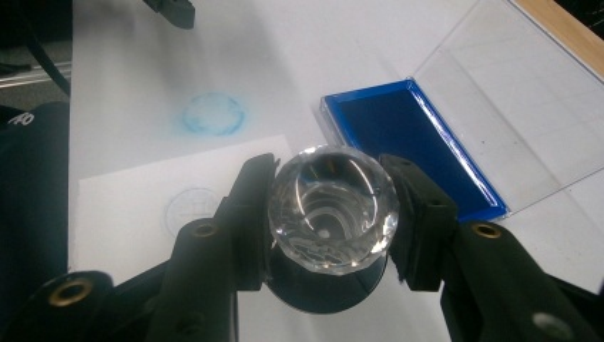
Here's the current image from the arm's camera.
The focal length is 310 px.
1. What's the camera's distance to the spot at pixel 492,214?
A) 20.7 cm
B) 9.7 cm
A
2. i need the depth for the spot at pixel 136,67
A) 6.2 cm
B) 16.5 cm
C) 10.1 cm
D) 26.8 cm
D
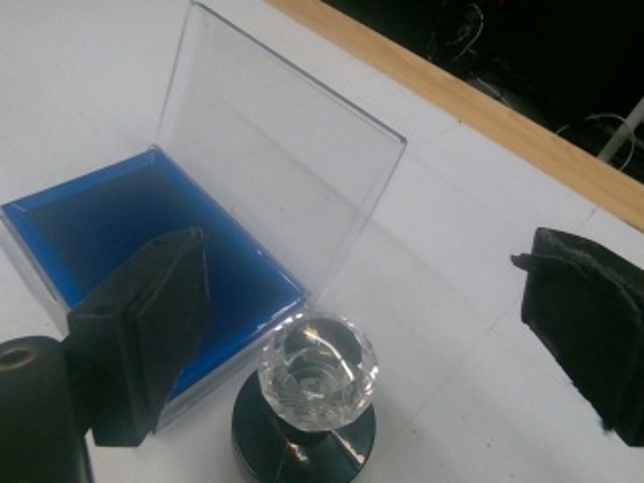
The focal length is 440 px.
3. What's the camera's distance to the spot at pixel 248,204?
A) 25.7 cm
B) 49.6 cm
A
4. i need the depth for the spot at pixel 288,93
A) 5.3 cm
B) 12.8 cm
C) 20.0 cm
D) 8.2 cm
C
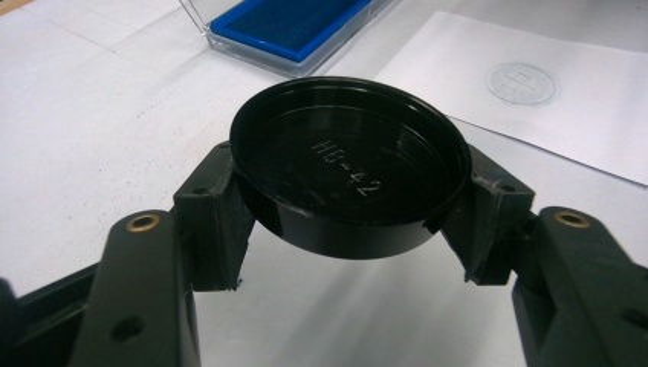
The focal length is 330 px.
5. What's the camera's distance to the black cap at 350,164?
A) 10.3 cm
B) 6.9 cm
A
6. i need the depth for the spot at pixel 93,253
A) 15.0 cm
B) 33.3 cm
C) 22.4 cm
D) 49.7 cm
A
